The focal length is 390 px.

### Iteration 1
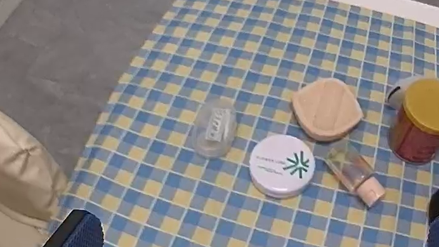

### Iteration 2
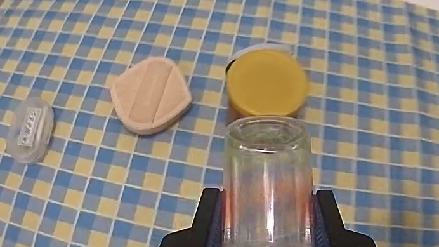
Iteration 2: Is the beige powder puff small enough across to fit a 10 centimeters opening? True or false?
true
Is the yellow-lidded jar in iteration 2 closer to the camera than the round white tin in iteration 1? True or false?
true
